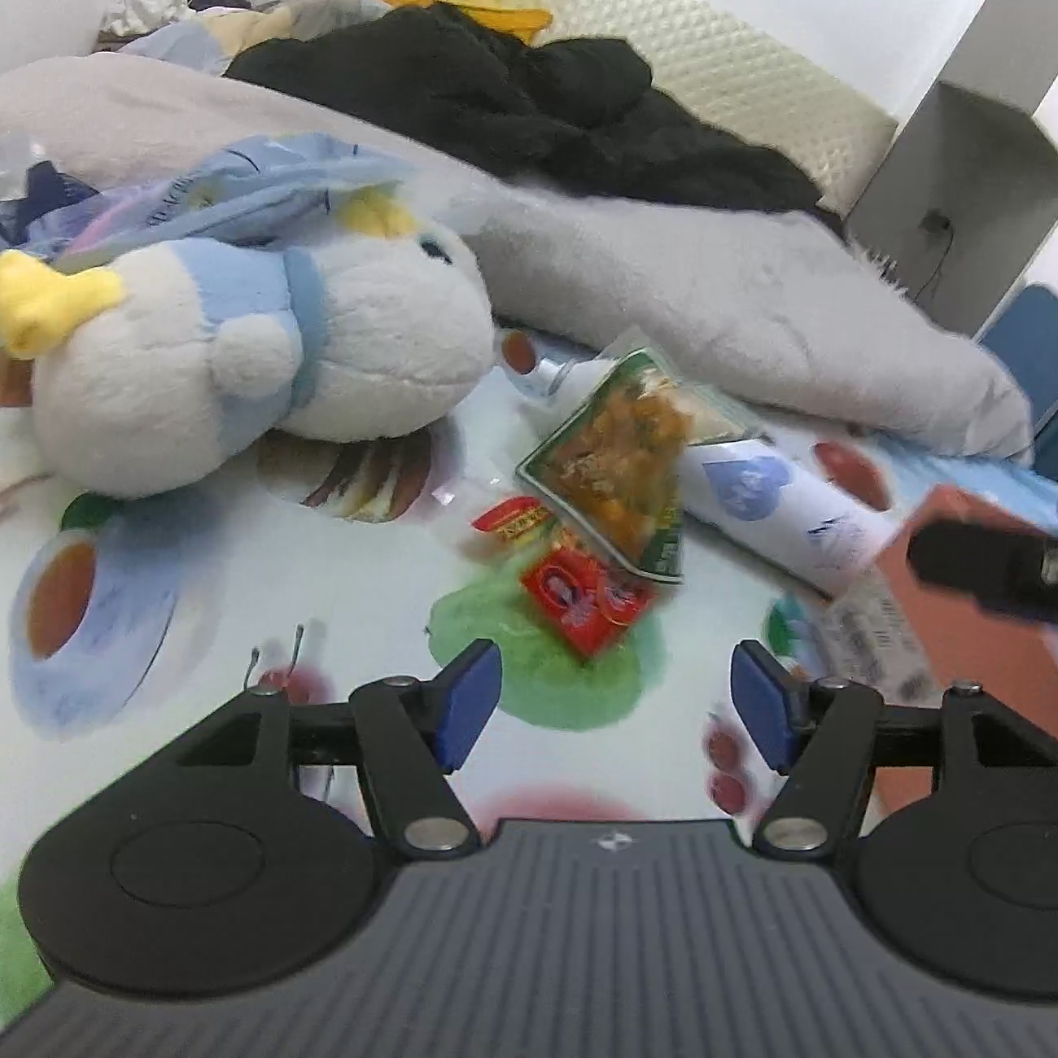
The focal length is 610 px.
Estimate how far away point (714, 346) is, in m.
0.45
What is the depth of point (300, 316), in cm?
20.1
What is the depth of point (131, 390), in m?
0.14
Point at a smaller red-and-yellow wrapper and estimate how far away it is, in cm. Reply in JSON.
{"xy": [513, 517], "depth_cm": 27.3}
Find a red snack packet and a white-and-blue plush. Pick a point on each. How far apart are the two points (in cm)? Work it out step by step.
Red snack packet: at (589, 598), depth: about 25.1 cm
White-and-blue plush: at (252, 358), depth: about 17.3 cm
Difference in the image plane: about 14.1 cm
Depth difference = 25.1 - 17.3 = 7.8 cm
Straight-line distance = sqrt(difference in the image plane^2 + depth difference^2) = sqrt(14.1^2 + 7.8^2) = 16.1 cm
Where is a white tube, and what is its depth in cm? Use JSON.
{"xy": [781, 496], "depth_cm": 33.2}
